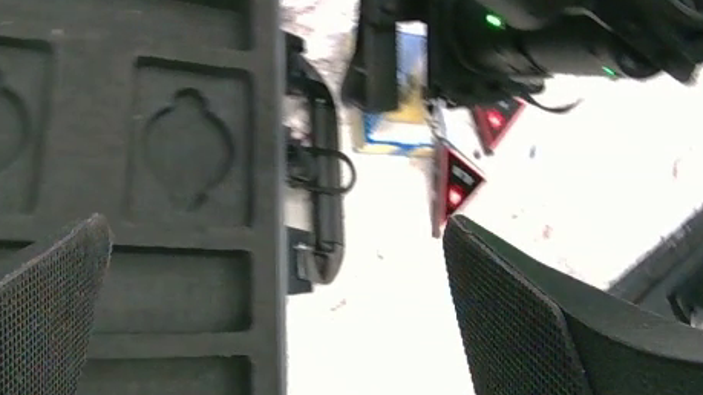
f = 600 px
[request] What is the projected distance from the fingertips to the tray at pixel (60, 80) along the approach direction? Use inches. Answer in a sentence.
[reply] Ignoring sideways offset, the tray at pixel (60, 80) is ahead of the fingertips along the tool axis by 5.6 in.
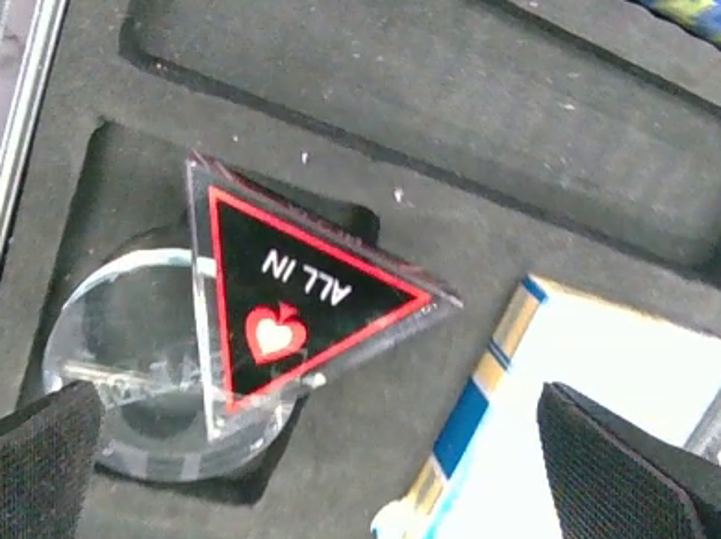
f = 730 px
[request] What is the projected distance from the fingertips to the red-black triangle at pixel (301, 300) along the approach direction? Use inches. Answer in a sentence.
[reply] Ignoring sideways offset, the red-black triangle at pixel (301, 300) is ahead of the fingertips along the tool axis by 1.1 in.
